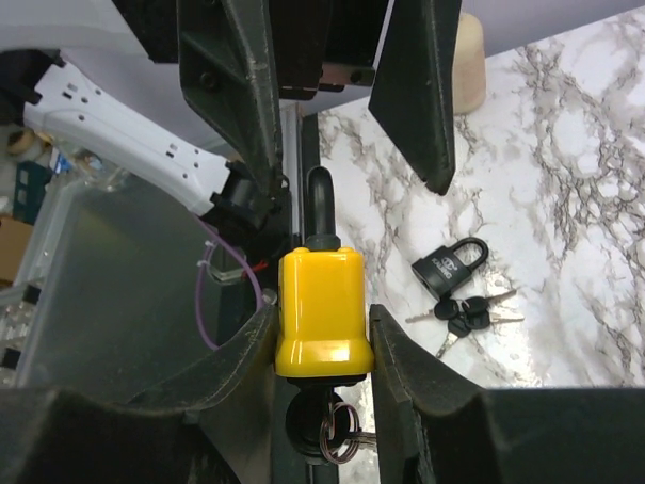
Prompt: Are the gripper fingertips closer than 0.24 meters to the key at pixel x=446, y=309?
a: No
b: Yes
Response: a

